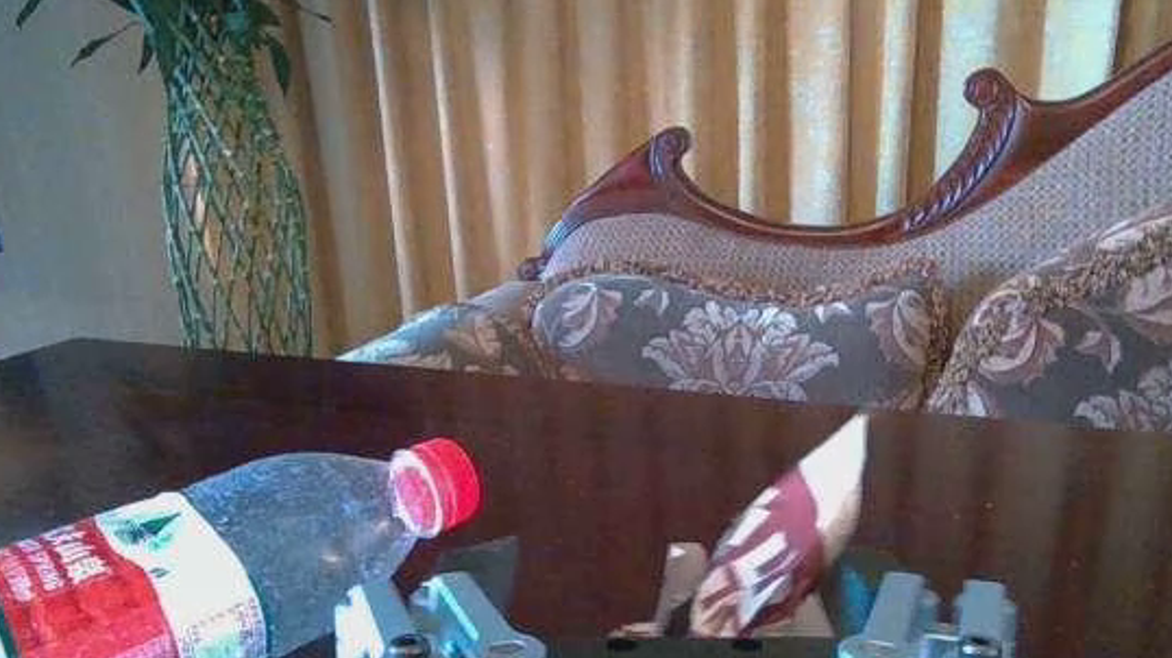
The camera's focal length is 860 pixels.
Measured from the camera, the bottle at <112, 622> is twenty-one centimetres away.
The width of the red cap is three centimetres.
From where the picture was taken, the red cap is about thirty centimetres away.
